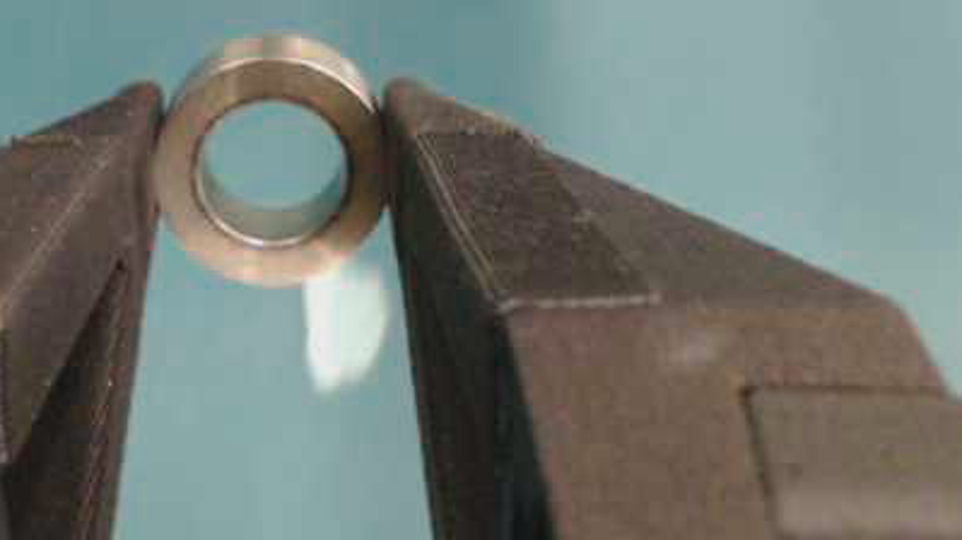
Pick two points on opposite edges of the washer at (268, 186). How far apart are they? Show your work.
Physical span: about 2.6 cm
Opposite edges: (268, 37), (268, 285)
Span in pixels = 285 - 37 = 248 px
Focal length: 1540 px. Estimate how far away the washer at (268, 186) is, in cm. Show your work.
Distance = focal length * physical span / span in pixels = 1540 * 2.6 / 248 = 16.1 cm
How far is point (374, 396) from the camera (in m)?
0.213
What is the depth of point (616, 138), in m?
0.216
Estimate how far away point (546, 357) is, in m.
0.078
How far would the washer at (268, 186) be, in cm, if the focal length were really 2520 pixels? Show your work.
Distance = focal length * physical span / span in pixels = 2520 * 2.6 / 248 = 26.4 cm
